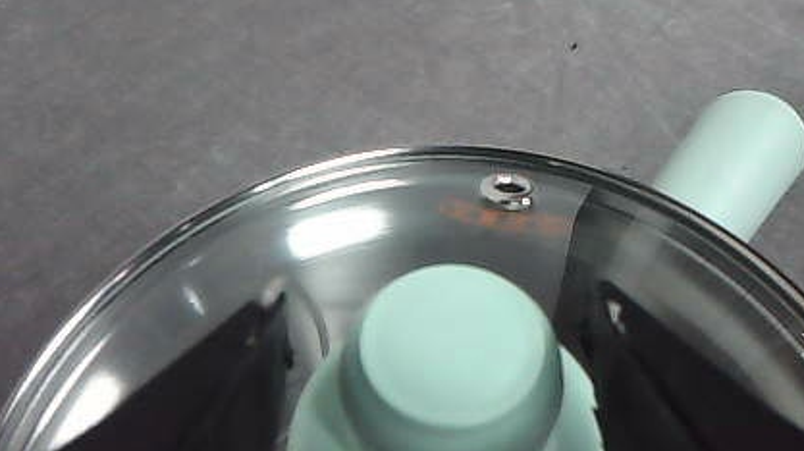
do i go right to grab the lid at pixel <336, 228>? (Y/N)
N
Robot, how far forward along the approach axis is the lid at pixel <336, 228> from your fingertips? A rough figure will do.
Along the tool axis, the lid at pixel <336, 228> sits beyond the tool tip by 7 cm.
